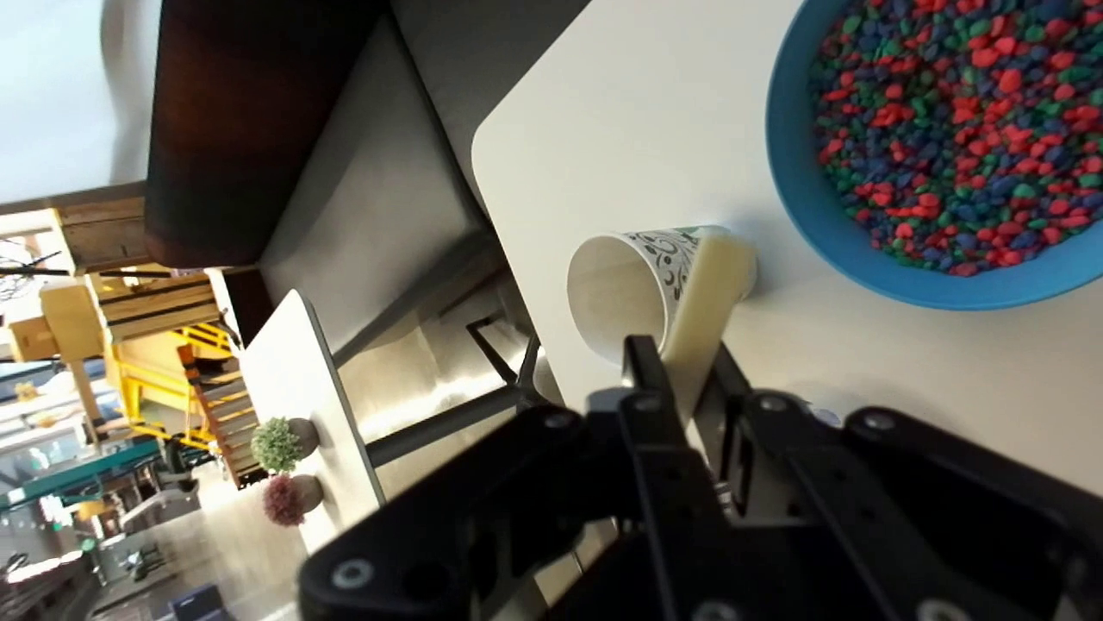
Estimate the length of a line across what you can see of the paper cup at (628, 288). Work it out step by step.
Physical size ≈ 9.4 cm
Edge pixels: (587, 342), (674, 229)
Size in the image = √((674 - 587)² + (342 - 229)²) = 143 px
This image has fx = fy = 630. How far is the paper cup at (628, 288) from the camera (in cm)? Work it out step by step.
Distance from the camera = focal length × physical size / size in the image = 630 × 9.4 / 143 = 41.4 cm
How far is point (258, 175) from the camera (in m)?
1.680
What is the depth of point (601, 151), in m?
0.523
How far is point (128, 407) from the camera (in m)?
4.662
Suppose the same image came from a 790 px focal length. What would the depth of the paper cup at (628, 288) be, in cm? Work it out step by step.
Distance from the camera = focal length × physical size / size in the image = 790 × 9.4 / 143 = 51.9 cm
